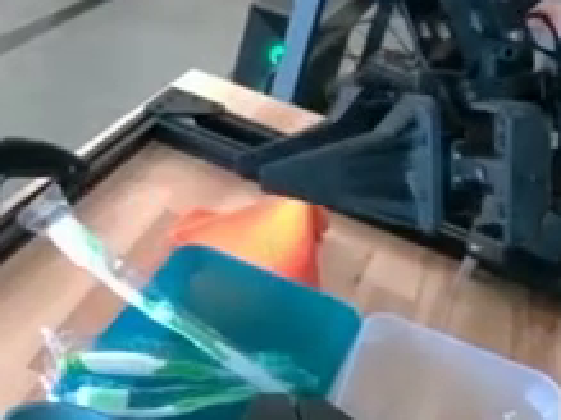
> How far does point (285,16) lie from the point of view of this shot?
Seen from the camera, point (285,16) lies at a depth of 2291 mm.
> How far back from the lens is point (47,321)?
The z-distance from the camera to point (47,321) is 540 mm.
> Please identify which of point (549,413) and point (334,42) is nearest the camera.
Between point (549,413) and point (334,42), the one that comes first in depth is point (549,413).
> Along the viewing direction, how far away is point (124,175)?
The distance from the camera to point (124,175) is 718 mm.
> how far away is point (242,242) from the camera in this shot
The depth of point (242,242) is 584 mm.
